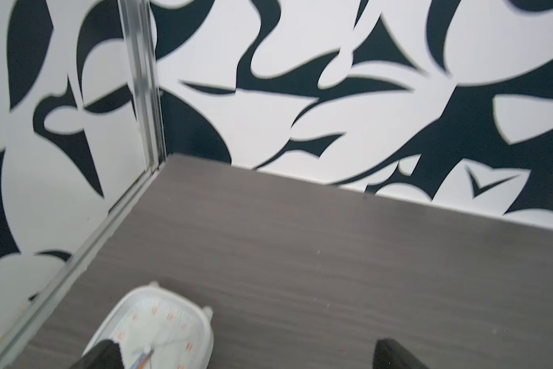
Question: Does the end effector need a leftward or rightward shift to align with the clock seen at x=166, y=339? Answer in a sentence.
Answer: Relative to my fingers, the clock seen at x=166, y=339 is on my left.

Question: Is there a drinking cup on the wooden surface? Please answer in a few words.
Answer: No, there is not.

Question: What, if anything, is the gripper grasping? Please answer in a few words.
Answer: Nothing

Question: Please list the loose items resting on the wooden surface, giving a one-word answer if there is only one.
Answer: Clock

